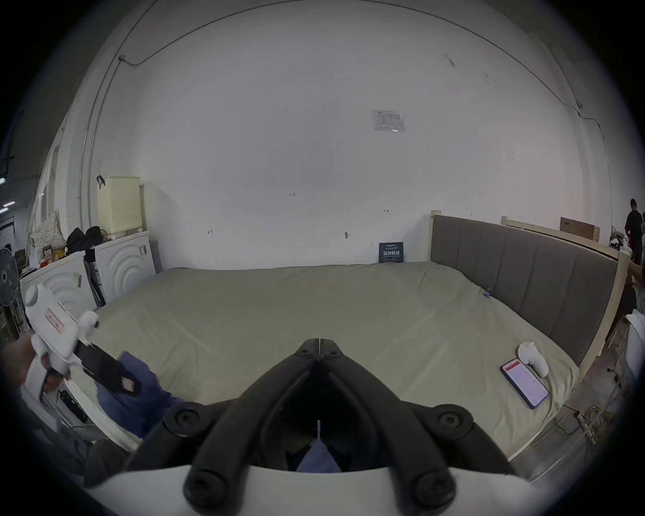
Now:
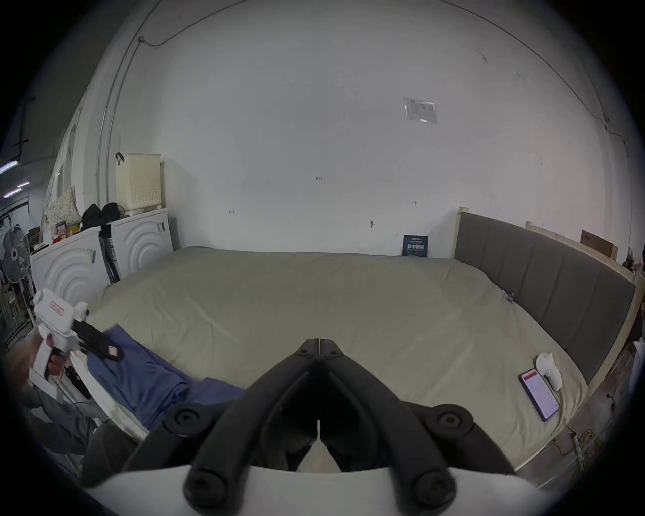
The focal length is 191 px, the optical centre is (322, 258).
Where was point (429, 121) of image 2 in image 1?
[399, 131]
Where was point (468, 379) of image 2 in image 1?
[447, 375]
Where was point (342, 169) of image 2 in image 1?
[314, 184]
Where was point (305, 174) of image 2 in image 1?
[279, 191]
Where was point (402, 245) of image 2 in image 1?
[378, 252]
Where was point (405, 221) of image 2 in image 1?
[379, 230]
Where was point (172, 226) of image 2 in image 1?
[154, 249]
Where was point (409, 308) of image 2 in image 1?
[384, 313]
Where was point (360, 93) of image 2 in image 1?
[329, 108]
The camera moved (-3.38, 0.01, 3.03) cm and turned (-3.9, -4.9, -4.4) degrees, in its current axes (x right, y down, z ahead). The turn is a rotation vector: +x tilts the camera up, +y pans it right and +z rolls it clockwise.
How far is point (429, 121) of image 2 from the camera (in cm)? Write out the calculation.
Same point in image 1: (399, 131)
Lens distortion: too large to triangulate
Depth by eye ≈ 89.6 cm
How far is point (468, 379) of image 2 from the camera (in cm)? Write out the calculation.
Same point in image 1: (447, 375)
Lens distortion: too large to triangulate
Depth by eye ≈ 28.8 cm
